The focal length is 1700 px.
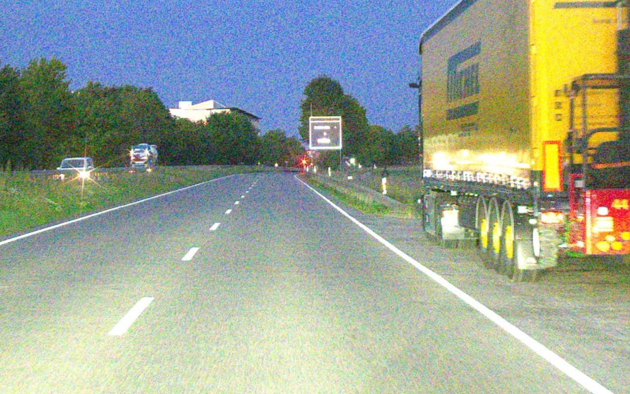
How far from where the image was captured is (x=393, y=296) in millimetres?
19228

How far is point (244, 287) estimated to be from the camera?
20260 millimetres

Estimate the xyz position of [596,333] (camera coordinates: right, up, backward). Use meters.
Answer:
(2.53, -1.21, -15.36)

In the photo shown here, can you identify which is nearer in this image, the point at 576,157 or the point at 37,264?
the point at 576,157

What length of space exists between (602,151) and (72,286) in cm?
637

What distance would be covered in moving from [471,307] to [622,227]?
1.95 m

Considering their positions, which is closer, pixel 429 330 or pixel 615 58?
pixel 429 330

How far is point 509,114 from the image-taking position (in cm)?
2226

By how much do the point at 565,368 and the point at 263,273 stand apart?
10.5 meters

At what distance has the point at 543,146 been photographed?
63.4 ft

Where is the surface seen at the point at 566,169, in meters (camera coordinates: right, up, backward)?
(2.84, 0.31, -19.27)

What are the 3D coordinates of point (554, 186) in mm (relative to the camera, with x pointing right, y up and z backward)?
(2661, 115, -19025)

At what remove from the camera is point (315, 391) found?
36.8ft

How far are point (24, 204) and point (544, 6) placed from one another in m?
22.1

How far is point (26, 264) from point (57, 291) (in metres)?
5.40

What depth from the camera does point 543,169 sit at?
19.5 m

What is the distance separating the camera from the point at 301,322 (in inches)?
629

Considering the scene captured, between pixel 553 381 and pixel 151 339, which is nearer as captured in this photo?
pixel 553 381

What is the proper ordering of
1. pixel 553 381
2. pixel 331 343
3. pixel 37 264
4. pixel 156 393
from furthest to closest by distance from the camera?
pixel 37 264, pixel 331 343, pixel 553 381, pixel 156 393

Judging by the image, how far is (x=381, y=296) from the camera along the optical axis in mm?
19190

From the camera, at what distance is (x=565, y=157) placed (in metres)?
19.3

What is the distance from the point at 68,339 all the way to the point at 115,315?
2.24 meters

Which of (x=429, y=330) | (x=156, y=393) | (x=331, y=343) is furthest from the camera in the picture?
(x=429, y=330)
